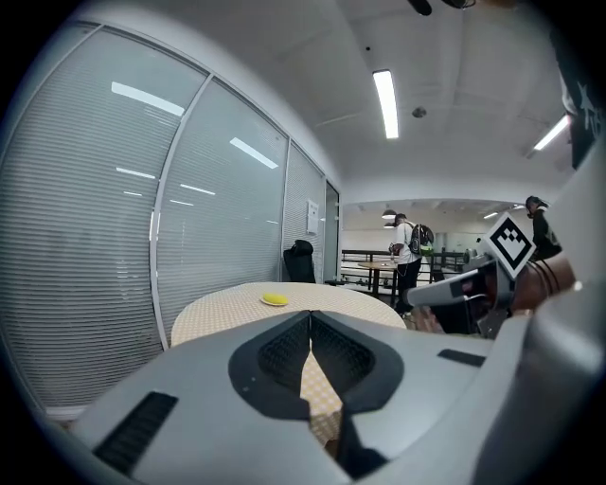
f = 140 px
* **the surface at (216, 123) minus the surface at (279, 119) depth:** -0.59 m.
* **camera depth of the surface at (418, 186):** 2.39 m.
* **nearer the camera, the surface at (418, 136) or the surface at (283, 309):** The surface at (283, 309).
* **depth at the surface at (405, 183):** 2.53 m.
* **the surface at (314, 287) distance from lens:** 1.00 m.
